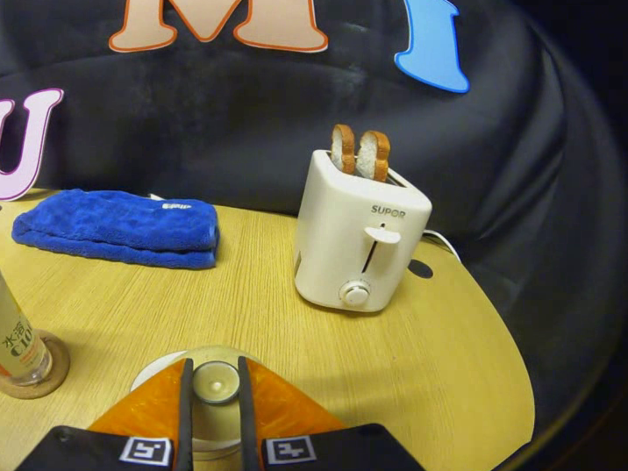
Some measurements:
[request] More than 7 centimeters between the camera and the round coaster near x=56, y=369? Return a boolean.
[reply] True
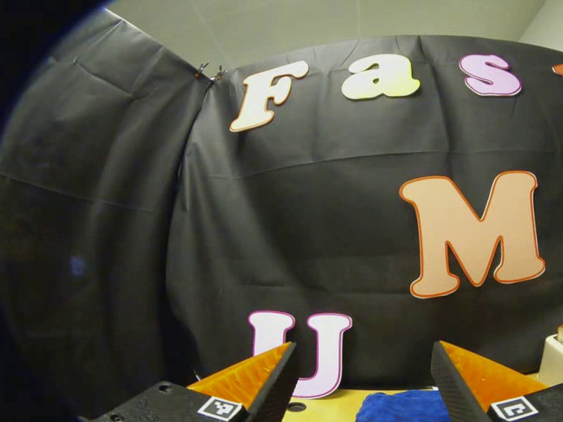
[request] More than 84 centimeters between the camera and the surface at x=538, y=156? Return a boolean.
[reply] False
